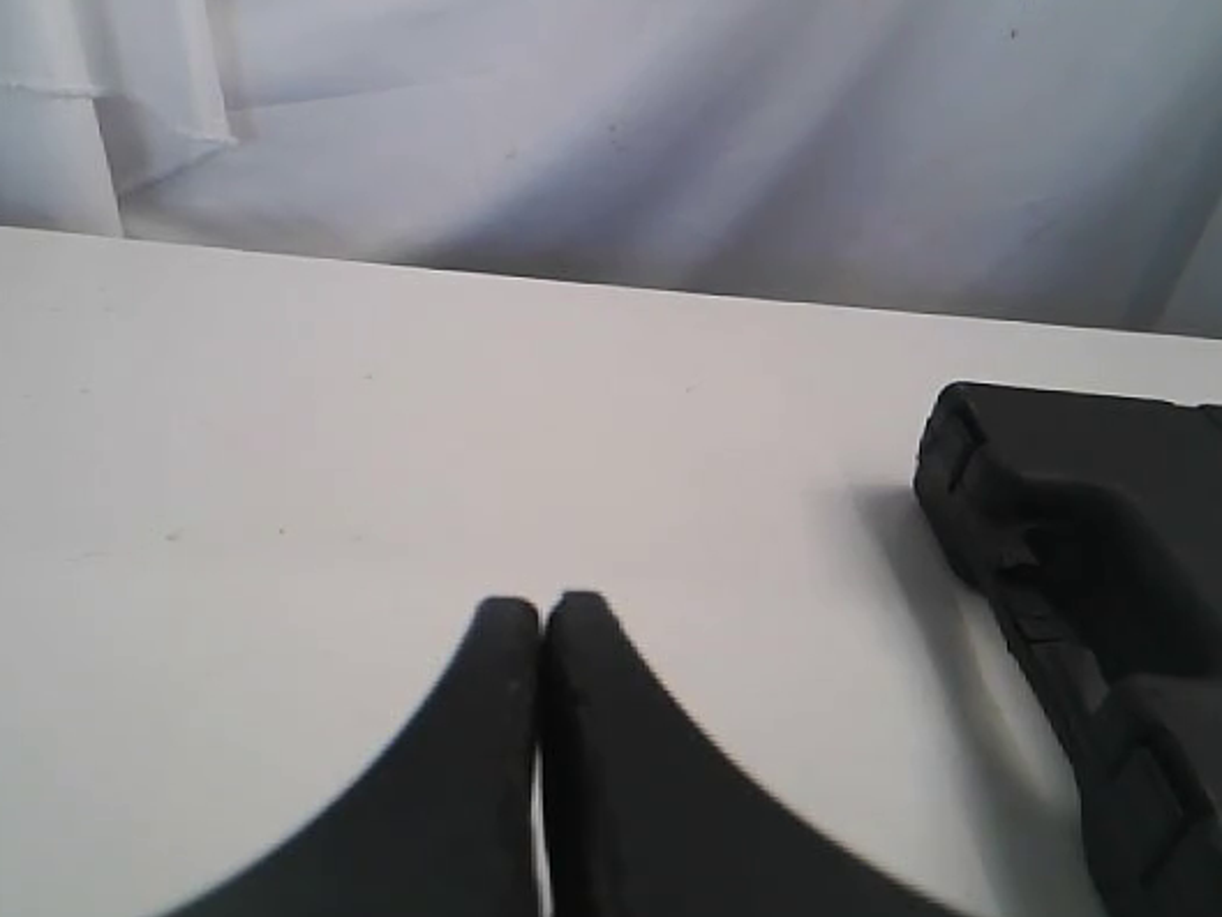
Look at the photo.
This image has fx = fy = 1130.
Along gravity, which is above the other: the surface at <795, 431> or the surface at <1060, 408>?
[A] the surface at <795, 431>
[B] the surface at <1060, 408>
B
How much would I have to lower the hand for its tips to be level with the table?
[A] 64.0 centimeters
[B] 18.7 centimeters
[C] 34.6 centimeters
B
